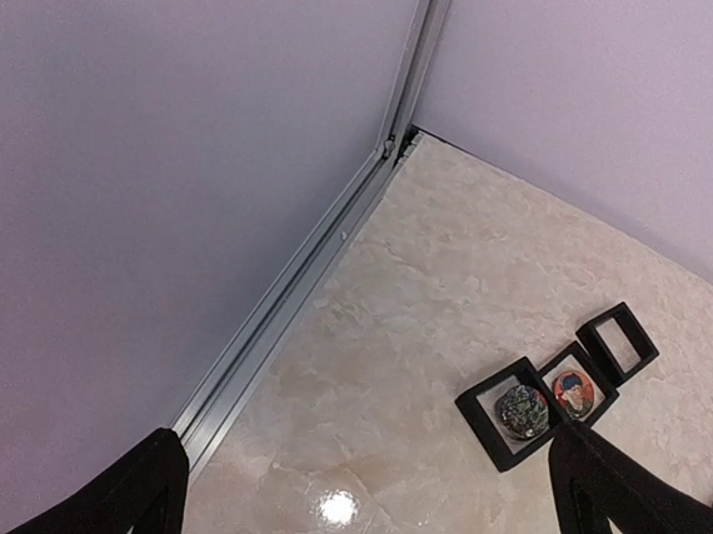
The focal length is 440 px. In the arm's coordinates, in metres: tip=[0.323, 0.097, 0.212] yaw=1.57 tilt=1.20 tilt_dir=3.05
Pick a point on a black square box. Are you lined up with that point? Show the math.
Black square box: pixel (505, 452)
Where the gripper would land if lowered vertically: (293, 522)
Offset right in the image ≈ 0.145 m
Offset up in the image ≈ 0.046 m
Image right, in the arm's axes = (cos(yaw), sin(yaw)) = (cos(1.57), sin(1.57)) = (0.001, 1.000)
Image up, in the arm's axes = (-sin(yaw), cos(yaw)) = (-1.000, 0.001)
Move = offset right × image right + offset up × image up = 0.145 × (0.001, 1.000) + 0.046 × (-1.000, 0.001) = (-0.046, 0.145) m
Goal = tip + move = (0.323, 0.097) + (-0.046, 0.145) = (0.277, 0.242) m
Distance to move = √((-0.046)² + 0.145²) = 0.152 m
Lined up (within 0.02 m)? 0.152 ≥ 0.02, so no
